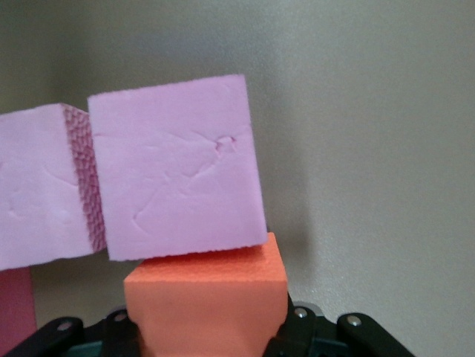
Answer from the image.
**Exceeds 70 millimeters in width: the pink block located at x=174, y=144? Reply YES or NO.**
NO

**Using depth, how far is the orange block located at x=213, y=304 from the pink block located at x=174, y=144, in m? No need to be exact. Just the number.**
0.06

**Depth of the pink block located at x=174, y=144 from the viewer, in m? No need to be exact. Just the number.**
0.10

